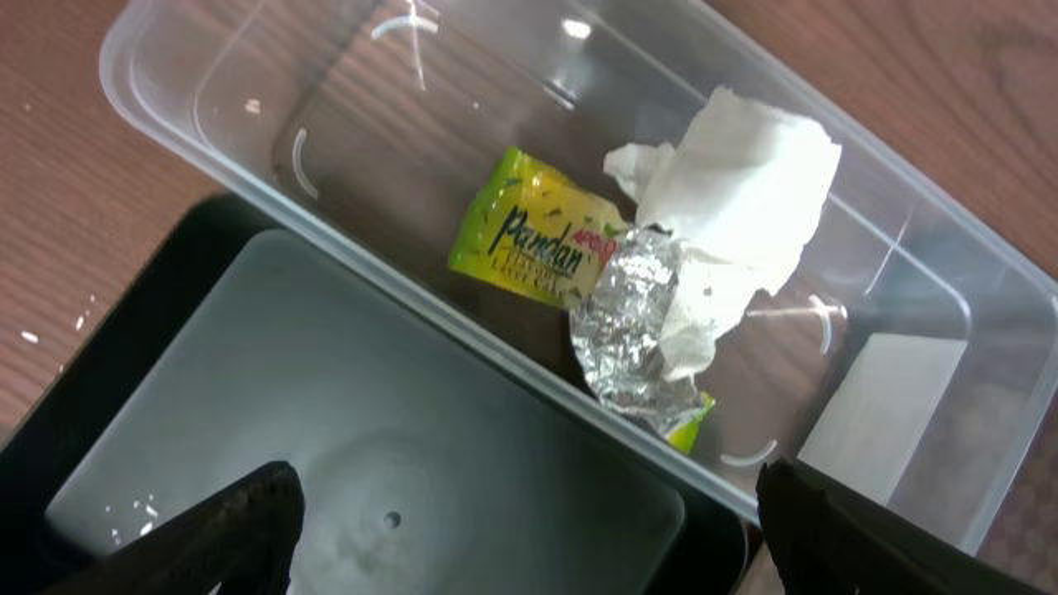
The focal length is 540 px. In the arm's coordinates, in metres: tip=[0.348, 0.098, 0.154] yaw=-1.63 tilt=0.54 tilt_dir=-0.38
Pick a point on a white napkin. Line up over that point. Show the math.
White napkin: at (729, 190)
Spot straight below the gripper: (466, 388)
Error right in the picture ≈ 0.094 m
Error up in the picture ≈ 0.083 m
Picture right, in the arm's axes = (cos(yaw), sin(yaw)) = (cos(-1.63), sin(-1.63)) = (-0.059, -0.998)
Picture up, in the arm's axes = (-sin(yaw), cos(yaw)) = (0.998, -0.059)
Move = error right × picture right + error up × picture up = 0.094 × (-0.059, -0.998) + 0.083 × (0.998, -0.059) = (0.077, -0.099) m
Goal = tip + move = (0.348, 0.098) + (0.077, -0.099) = (0.425, -0.001) m
Length of the move = √(0.077² + (-0.099)²) = 0.125 m
Already lined up (within 0.02 m)? 0.125 ≥ 0.02, so no
